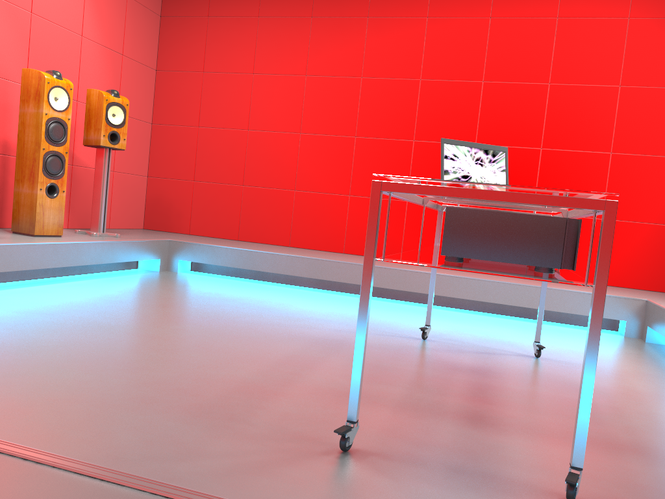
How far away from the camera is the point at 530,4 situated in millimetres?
4471

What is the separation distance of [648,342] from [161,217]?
414cm

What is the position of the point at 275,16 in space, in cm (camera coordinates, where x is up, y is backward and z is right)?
(205, -507, -50)

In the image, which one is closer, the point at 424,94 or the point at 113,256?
the point at 113,256

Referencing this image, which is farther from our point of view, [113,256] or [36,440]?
[113,256]

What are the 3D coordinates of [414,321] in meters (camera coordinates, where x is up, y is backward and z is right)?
(-0.43, -3.38, 0.48)

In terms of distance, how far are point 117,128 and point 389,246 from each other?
7.58 feet

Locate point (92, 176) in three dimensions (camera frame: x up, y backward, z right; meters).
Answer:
(0.60, -4.76, -1.98)

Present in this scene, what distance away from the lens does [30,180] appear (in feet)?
11.8

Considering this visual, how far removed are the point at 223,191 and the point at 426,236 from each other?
1895 millimetres

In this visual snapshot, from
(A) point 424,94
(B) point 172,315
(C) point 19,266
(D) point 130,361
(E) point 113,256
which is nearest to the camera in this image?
(D) point 130,361

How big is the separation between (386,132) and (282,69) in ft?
3.63

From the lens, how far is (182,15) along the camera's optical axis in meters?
5.33

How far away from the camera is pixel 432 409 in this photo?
1.82 meters

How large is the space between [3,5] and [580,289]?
13.9ft

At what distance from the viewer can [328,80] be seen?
16.2ft

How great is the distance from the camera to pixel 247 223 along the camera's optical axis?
17.1 feet

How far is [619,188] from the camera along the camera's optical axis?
433cm

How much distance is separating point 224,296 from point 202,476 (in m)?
2.41

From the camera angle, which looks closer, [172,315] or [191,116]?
[172,315]

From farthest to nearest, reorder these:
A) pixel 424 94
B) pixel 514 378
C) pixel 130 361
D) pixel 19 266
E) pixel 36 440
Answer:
1. pixel 424 94
2. pixel 19 266
3. pixel 514 378
4. pixel 130 361
5. pixel 36 440

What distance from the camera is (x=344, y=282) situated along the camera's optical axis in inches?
171

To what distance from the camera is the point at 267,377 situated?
1.98 meters
